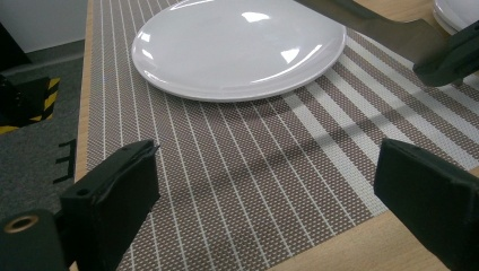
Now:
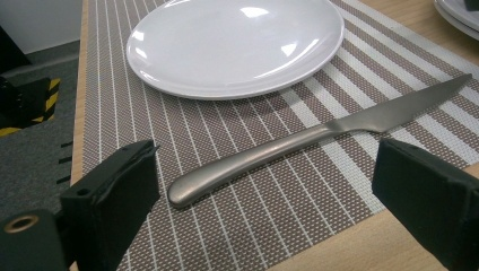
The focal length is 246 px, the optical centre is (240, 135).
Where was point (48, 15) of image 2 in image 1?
[49, 15]
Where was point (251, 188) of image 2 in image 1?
[254, 188]
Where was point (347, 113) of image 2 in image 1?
[348, 117]
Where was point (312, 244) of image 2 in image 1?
[313, 244]
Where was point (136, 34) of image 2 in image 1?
[142, 35]
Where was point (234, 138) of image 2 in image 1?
[237, 140]
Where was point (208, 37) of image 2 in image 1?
[212, 41]
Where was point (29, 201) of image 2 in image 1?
[25, 200]
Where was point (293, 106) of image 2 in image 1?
[295, 110]
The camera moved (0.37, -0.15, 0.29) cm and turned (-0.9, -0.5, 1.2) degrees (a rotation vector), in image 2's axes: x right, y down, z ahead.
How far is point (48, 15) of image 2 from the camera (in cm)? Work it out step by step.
Same point in image 1: (49, 15)
Lens distortion: small
With the camera's turn undone = (49, 15) rotated by (0.9, 0.5, -1.2) degrees = (48, 15)
Shift in x = 48 - 48 = 0 px, too small to triangulate
Depth ≈ 124.2 cm
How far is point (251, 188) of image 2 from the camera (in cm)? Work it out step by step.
Same point in image 1: (254, 188)
Lens distortion: small
With the camera's turn undone = (254, 188) rotated by (0.9, 0.5, -1.2) degrees = (257, 184)
Shift in x = 257 - 251 = 6 px, too small to triangulate
Depth ≈ 14.6 cm
